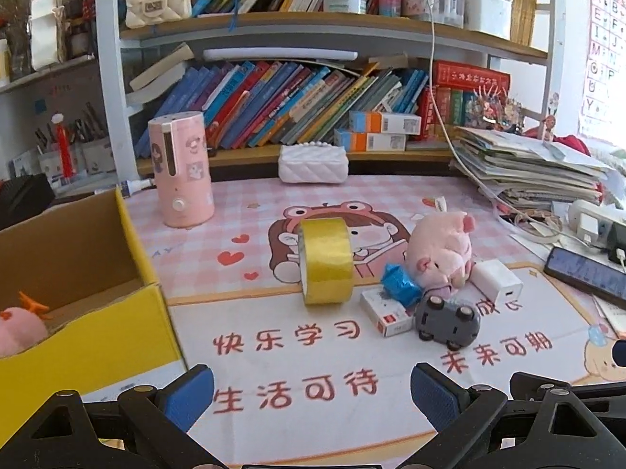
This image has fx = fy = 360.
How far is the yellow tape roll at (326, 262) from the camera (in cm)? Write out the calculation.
Actual span ≈ 7.9 cm
Edge pixels: (323, 218), (329, 303)
Apparent span = √((329 - 323)² + (303 - 218)²) = 85 px
Depth = focal length × actual span / apparent span = 360 × 7.9 / 85 = 33.5 cm
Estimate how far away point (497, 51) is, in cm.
64.2
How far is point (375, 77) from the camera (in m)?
0.659
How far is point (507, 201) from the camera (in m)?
0.560
